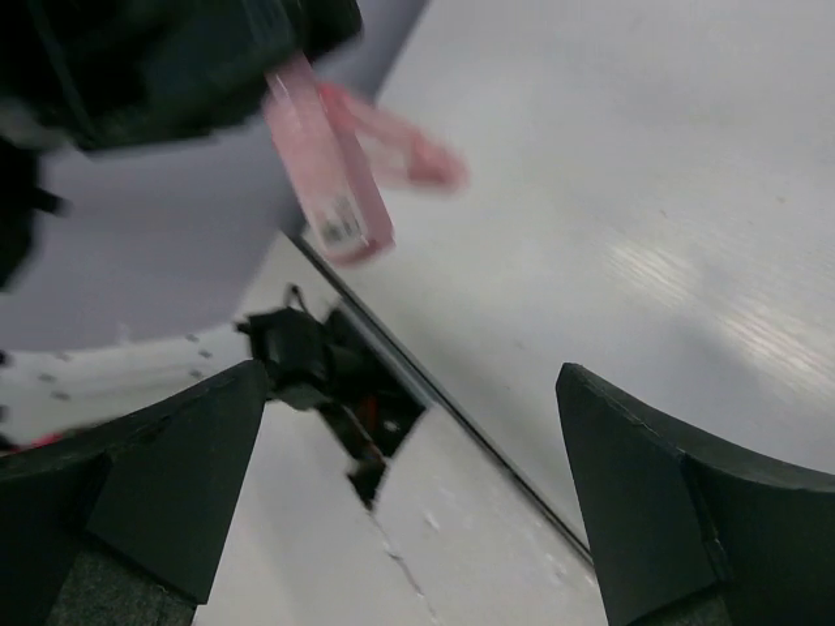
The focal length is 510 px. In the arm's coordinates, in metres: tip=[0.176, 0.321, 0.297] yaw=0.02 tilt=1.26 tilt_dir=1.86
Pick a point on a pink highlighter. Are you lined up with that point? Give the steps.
Pink highlighter: at (317, 123)
Going straight down, the gripper lands at: (680, 428)
Gap right in the image ≈ 0.004 m
Gap up in the image ≈ 0.061 m
Image right, in the arm's axes = (cos(yaw), sin(yaw)) = (cos(0.02), sin(0.02)) = (1.000, 0.020)
Image up, in the arm's axes = (-sin(yaw), cos(yaw)) = (-0.020, 1.000)
Move = gap right × image right + gap up × image up = 0.004 × (1.000, 0.020) + 0.061 × (-0.020, 1.000) = (0.003, 0.061) m
Target = tip + move = (0.176, 0.321) + (0.003, 0.061) = (0.179, 0.382) m
Distance to move = √(0.003² + 0.061²) = 0.061 m
Lined up (within 0.02 m)? 0.061 ≥ 0.02, so no
